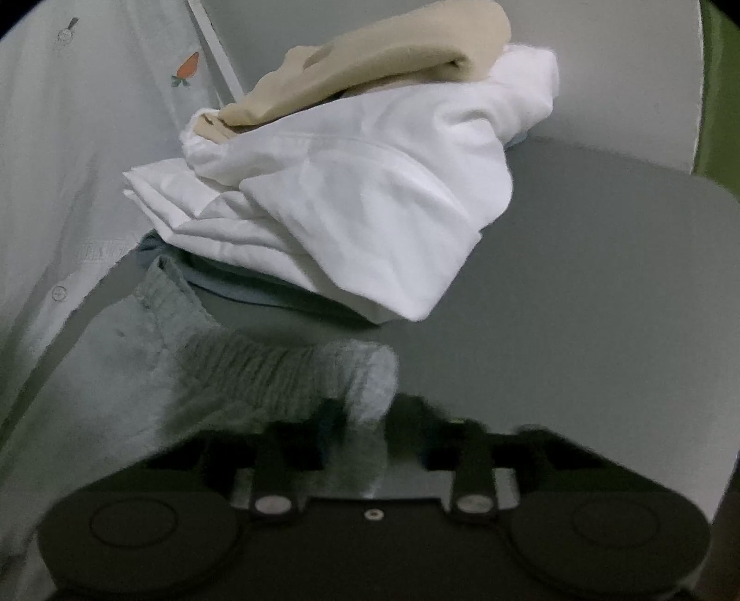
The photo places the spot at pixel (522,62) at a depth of 19 centimeters.
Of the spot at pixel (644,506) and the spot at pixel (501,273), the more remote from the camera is the spot at pixel (501,273).
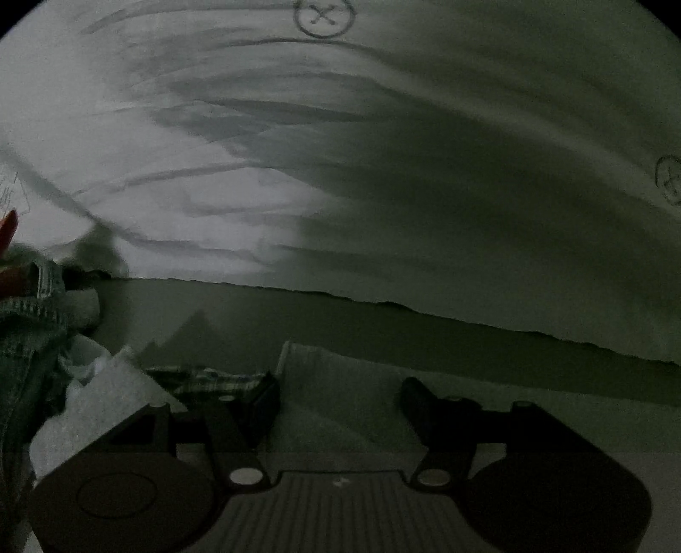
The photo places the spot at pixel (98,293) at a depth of 24 centimeters.
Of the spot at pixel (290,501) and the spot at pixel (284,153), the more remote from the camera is the spot at pixel (284,153).
